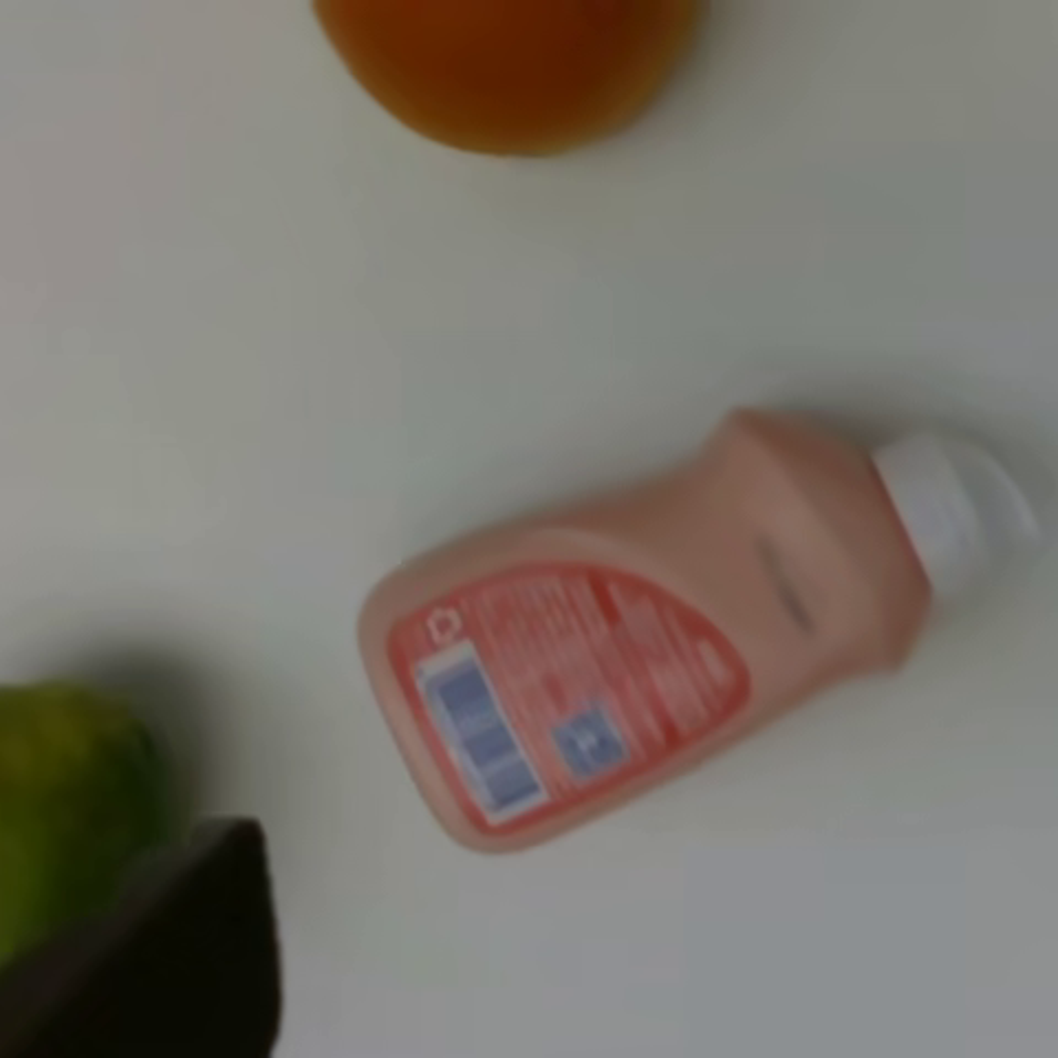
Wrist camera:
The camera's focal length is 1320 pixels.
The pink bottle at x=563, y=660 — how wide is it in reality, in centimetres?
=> Around 4.8 centimetres across.
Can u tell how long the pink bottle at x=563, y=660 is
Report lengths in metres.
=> 0.117 metres.
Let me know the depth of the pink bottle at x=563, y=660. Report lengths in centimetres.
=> I'd say 23.0 centimetres.
